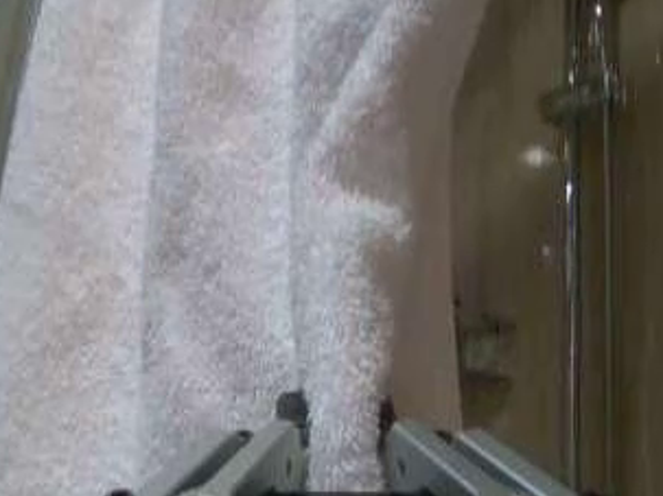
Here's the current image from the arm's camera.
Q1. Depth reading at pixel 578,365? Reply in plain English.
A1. The distance between the lens and pixel 578,365 is 43.1 inches.

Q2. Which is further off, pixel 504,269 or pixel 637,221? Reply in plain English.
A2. Of pixel 504,269 and pixel 637,221, the more distant from the viewpoint is pixel 504,269.

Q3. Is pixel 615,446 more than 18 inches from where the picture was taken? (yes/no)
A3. yes

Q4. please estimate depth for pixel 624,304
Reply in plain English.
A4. The depth of pixel 624,304 is 40.5 inches.

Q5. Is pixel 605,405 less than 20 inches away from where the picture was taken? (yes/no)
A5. no

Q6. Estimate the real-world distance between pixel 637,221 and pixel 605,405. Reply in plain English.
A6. The distance of pixel 637,221 from pixel 605,405 is about 8.0 inches.

